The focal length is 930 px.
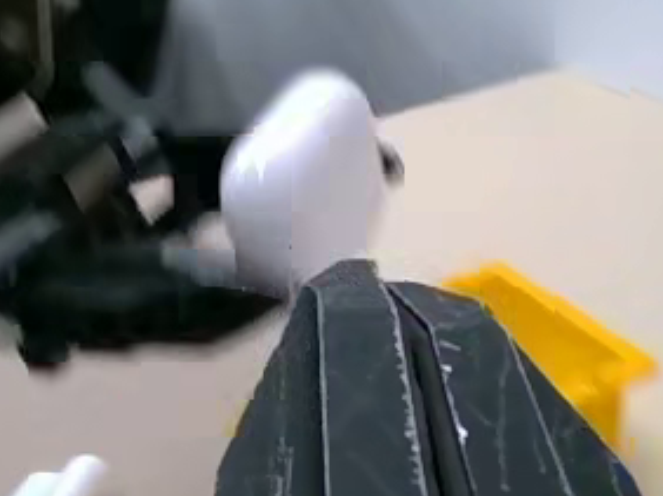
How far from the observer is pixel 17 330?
239 millimetres

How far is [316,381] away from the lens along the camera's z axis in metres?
0.070

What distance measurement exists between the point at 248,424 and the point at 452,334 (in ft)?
0.061

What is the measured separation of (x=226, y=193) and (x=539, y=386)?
12.4 centimetres

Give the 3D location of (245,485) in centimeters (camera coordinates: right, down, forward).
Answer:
(-0.6, 1.7, 6.5)

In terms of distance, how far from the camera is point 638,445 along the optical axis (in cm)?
45.5

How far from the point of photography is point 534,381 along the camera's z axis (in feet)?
0.238

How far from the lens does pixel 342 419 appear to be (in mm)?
66

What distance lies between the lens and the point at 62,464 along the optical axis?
47.7cm

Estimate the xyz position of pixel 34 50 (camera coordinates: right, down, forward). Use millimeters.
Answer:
(-78, -52, 242)

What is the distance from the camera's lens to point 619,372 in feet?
1.340

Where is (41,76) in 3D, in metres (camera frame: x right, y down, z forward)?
(-0.079, -0.047, 0.250)

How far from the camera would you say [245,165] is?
18.6 centimetres

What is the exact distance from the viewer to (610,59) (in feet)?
2.871
